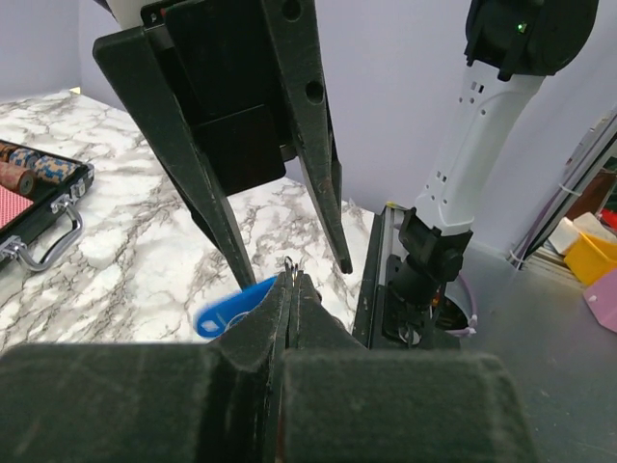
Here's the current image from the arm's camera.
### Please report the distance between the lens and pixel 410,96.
About 71.7 cm.

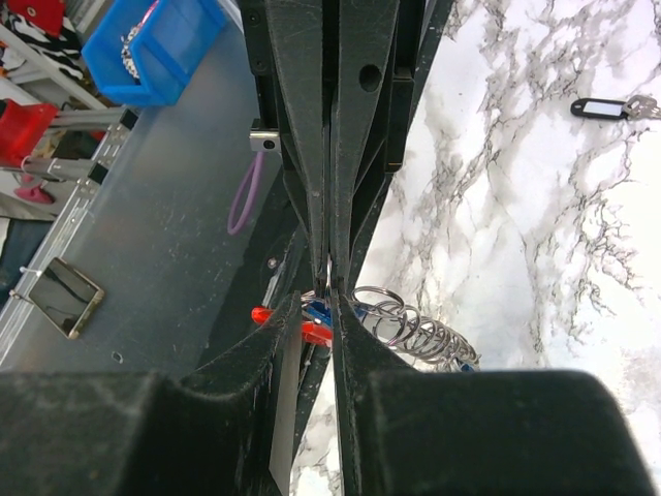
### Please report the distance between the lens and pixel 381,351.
About 9.2 cm.

